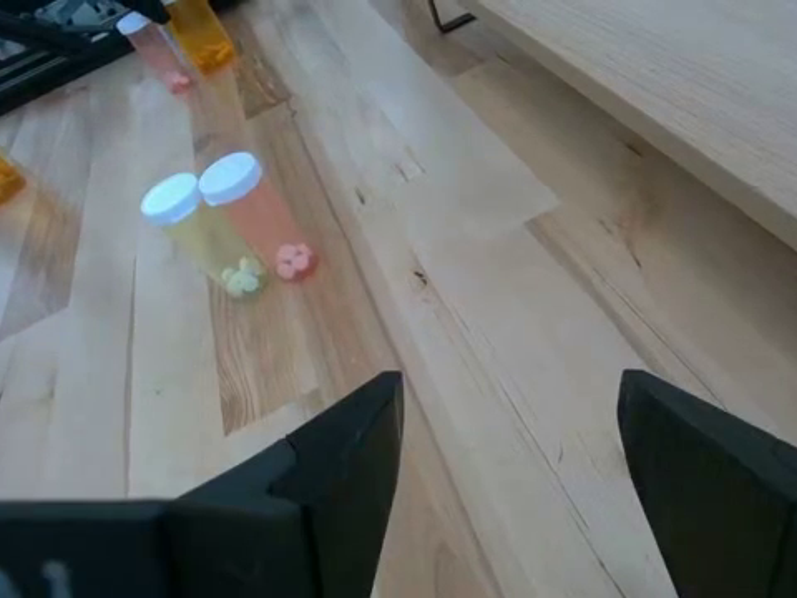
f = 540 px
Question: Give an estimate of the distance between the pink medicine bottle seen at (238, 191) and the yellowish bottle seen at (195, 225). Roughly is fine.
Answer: 3 cm

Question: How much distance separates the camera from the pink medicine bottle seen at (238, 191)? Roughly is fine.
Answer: 22 cm

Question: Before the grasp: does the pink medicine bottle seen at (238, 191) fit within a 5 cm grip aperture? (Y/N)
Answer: Y

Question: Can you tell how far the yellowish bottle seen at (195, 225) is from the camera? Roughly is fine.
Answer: 24 cm

